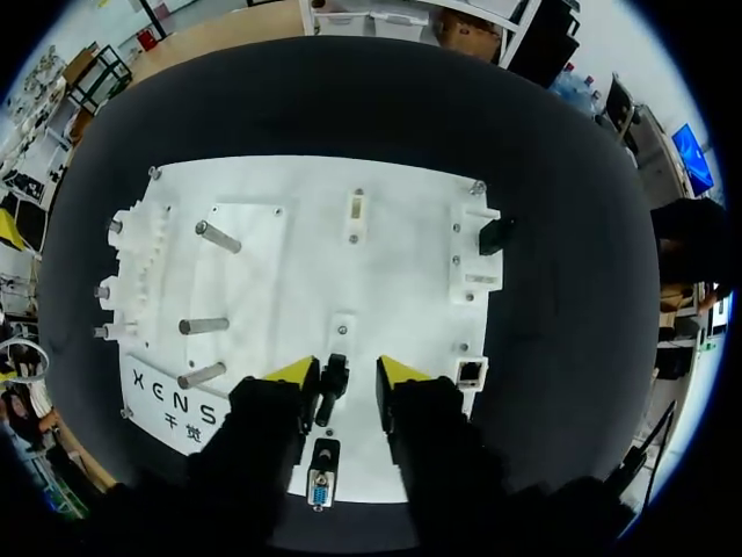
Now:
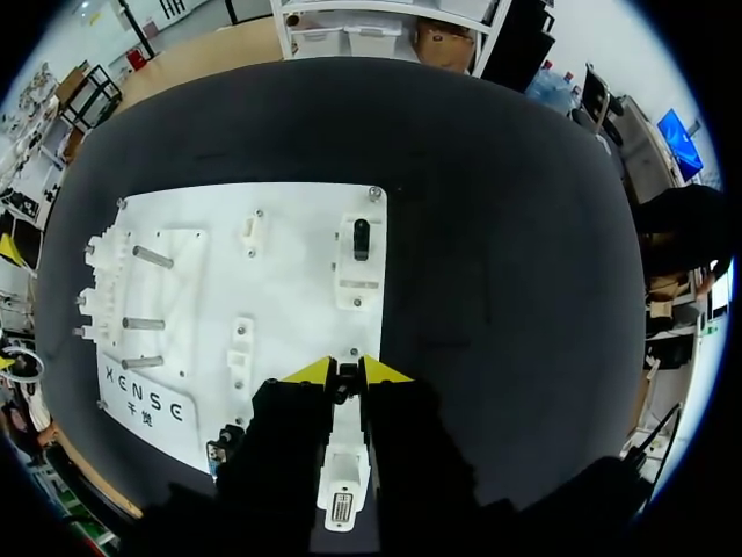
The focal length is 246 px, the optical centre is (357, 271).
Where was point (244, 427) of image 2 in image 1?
[339, 439]
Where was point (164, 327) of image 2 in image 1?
[228, 326]
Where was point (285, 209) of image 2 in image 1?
[387, 192]
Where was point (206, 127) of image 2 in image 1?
[265, 93]
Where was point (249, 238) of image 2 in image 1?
[357, 220]
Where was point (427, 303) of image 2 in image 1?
[518, 297]
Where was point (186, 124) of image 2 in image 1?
[235, 90]
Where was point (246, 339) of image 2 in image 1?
[348, 339]
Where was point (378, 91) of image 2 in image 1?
[454, 82]
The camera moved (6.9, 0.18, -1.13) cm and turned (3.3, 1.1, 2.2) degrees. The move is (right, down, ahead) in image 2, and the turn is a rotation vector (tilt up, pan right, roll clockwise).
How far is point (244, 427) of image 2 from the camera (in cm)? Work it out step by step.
In image 1: (339, 439)
Lens distortion: too large to triangulate
Estimated depth ≈ 13.7 cm
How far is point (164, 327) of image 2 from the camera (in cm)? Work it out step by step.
In image 1: (228, 326)
Lens distortion: too large to triangulate
Estimated depth ≈ 14.6 cm
